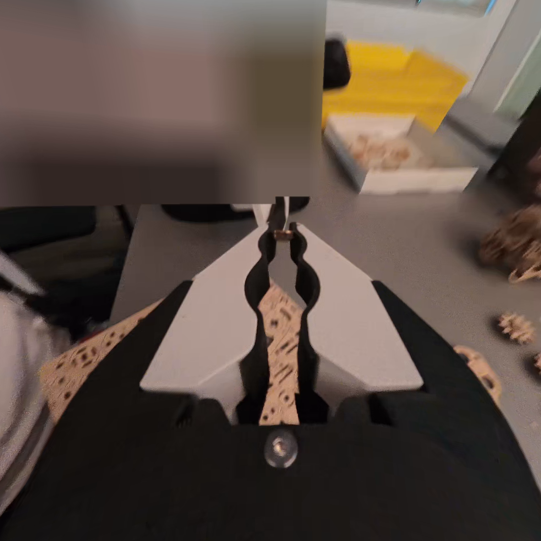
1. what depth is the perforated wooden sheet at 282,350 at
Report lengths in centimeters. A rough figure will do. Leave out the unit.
24
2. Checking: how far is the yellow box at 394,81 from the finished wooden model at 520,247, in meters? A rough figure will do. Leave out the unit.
0.33
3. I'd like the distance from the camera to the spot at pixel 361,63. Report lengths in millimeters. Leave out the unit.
582
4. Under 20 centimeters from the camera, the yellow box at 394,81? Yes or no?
no
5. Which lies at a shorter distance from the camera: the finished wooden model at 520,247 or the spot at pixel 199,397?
spot at pixel 199,397
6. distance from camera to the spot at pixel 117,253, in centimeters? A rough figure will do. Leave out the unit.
124
